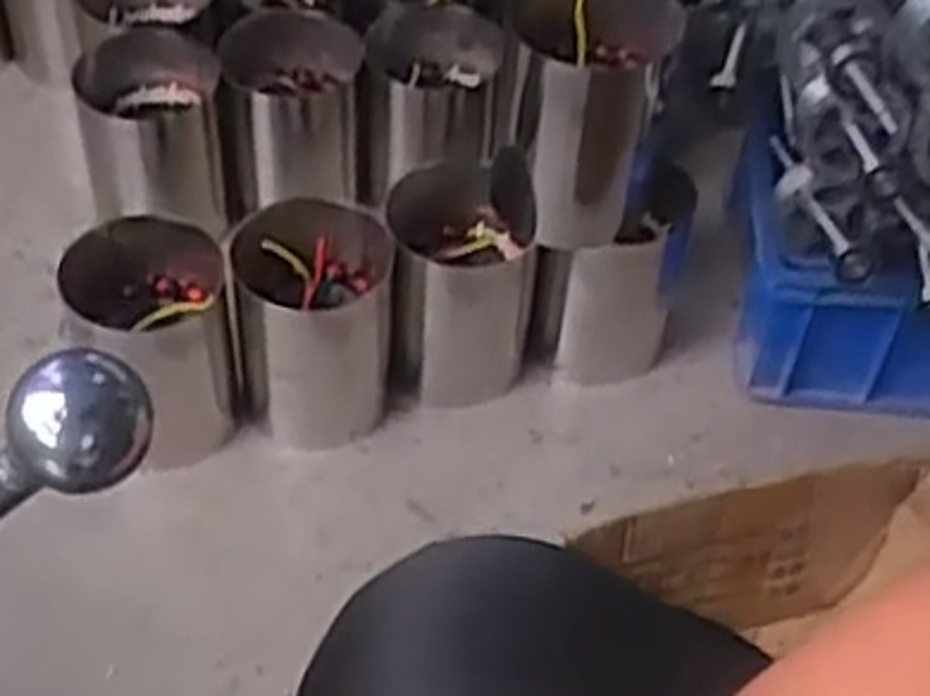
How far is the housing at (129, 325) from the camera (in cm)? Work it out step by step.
Endpoints: (137, 215), (158, 470)
True size ≈ 19.7 cm
Size in pixels = √((158 − 137)² + (470 − 215)²) = 256 px
Focal length ≈ 1430 px
Distance from the camera = focal length × true size ÷ size in pixels = 1430 × 19.7 ÷ 256 = 110.0 cm
